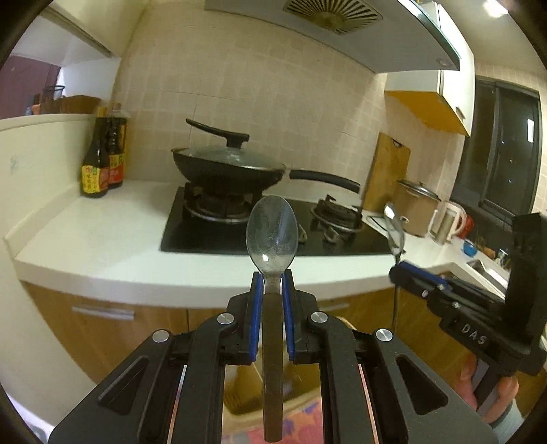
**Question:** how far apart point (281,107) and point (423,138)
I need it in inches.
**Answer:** 41.7 inches

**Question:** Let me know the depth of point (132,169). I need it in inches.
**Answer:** 26.6 inches

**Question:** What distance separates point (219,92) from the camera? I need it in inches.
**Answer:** 26.3 inches

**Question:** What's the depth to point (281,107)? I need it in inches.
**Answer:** 30.3 inches

